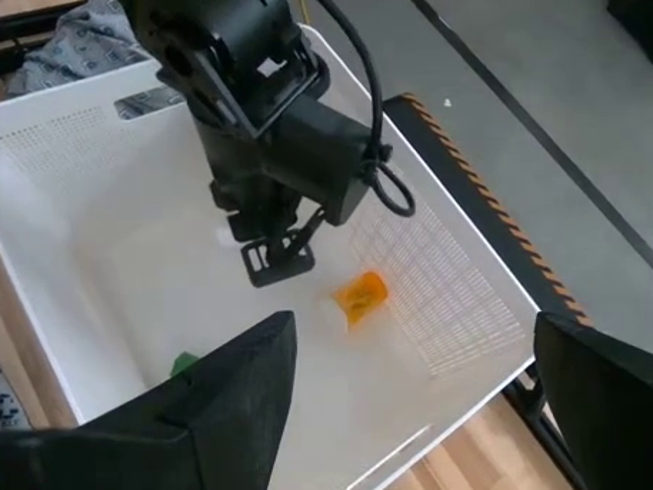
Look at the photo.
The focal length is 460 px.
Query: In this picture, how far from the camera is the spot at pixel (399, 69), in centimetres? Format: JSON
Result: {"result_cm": 201.7}
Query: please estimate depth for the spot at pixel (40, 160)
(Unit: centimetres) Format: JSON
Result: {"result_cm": 40.8}
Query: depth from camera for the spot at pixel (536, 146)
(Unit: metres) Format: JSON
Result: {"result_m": 1.918}
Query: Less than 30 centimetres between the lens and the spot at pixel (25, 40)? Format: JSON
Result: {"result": false}
